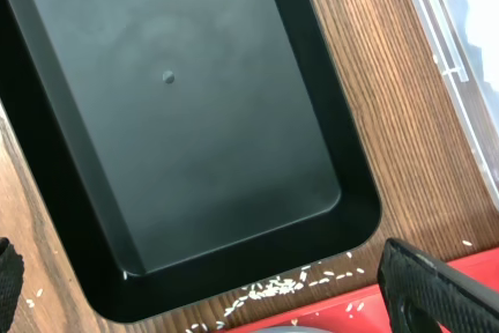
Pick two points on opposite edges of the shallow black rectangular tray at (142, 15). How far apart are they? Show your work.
Physical span: about 19.3 cm
Edges: (15, 129), (317, 22)
Apparent span = sqrt((317 - 15)^2 + (129 - 22)^2) = 320 px
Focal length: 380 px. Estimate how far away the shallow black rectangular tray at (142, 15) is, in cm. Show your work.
Depth = focal length * physical span / apparent span = 380 * 19.3 / 320 = 22.9 cm
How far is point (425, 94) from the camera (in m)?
0.251
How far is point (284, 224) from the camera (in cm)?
26.3
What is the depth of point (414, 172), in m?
0.257
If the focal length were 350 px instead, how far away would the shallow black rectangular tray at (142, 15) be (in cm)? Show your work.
Depth = focal length * physical span / apparent span = 350 * 19.3 / 320 = 21.1 cm
